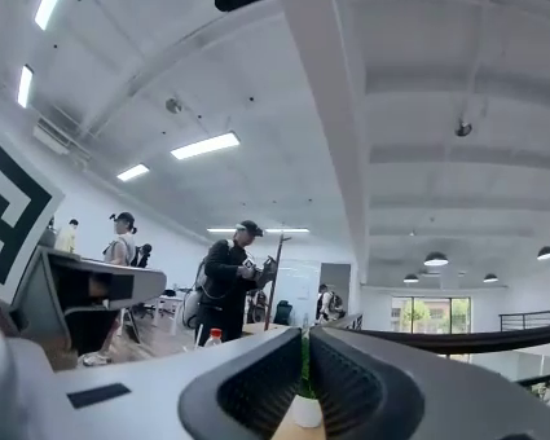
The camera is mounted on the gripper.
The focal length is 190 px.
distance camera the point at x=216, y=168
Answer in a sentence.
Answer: Its depth is about 424 cm.
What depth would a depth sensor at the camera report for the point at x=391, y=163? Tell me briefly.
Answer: Estimated at 298 cm.
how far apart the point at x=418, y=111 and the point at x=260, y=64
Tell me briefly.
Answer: roughly 212 cm
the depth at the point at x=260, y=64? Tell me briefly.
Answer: Depth: 203 cm.
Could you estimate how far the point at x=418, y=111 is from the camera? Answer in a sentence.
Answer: The depth is 203 cm.
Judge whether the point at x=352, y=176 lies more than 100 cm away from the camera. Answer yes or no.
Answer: yes
